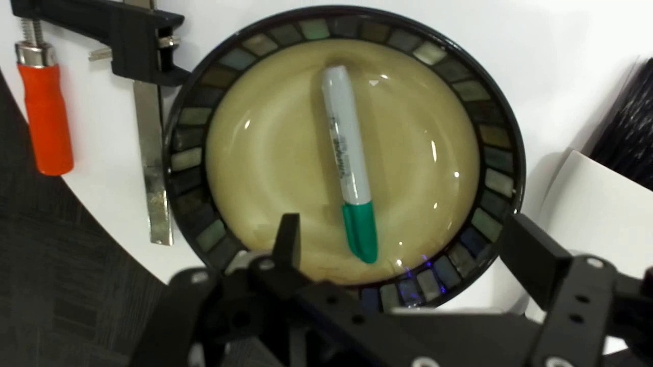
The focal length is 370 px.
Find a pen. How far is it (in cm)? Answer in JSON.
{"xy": [336, 84], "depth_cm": 21.8}
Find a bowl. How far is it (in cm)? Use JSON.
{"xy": [250, 162], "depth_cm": 24.9}
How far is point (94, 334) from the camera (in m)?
1.58
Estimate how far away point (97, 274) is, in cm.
141.9
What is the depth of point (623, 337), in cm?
11.5
